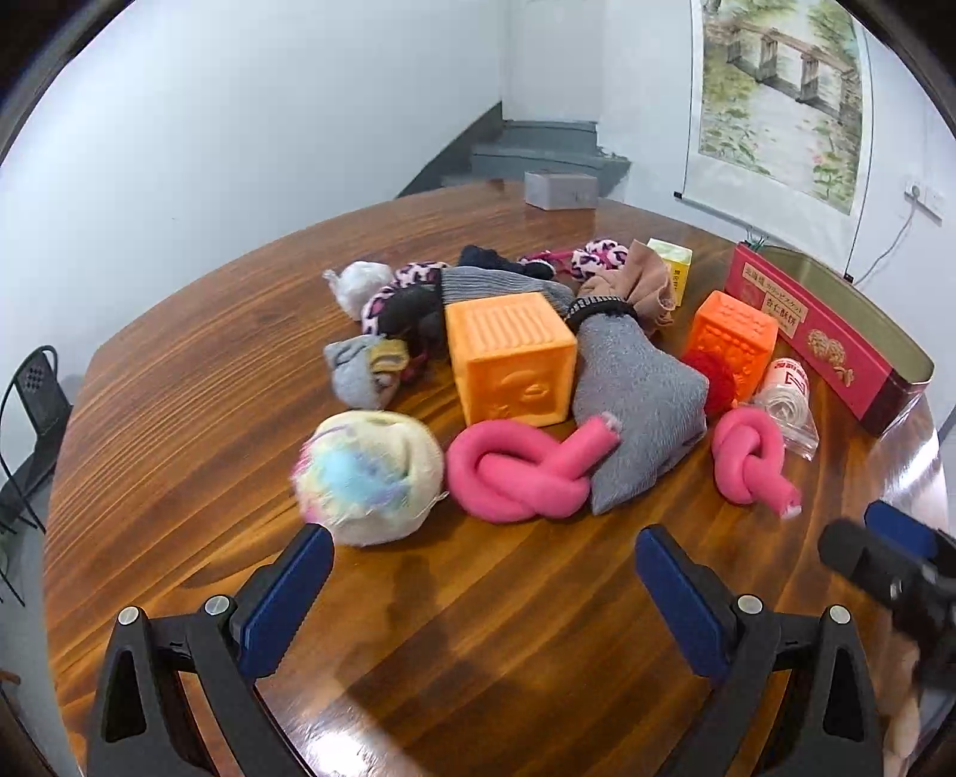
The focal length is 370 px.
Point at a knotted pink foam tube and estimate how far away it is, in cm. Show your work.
Pixel: (509, 473)
Opposite edges: (447, 474), (592, 466)
Size in the image = √((592 − 447)² + (474 − 466)²) = 145 px
Real size ≈ 6.0 cm
Depth = focal length × real size ÷ size in the image = 370 × 6.0 ÷ 145 = 15.3 cm
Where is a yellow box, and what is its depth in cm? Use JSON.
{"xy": [679, 257], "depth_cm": 27.1}
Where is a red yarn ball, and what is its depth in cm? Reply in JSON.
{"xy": [711, 365], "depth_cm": 17.4}
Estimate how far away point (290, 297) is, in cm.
34.0
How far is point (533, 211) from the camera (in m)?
0.522
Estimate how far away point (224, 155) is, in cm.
98.1
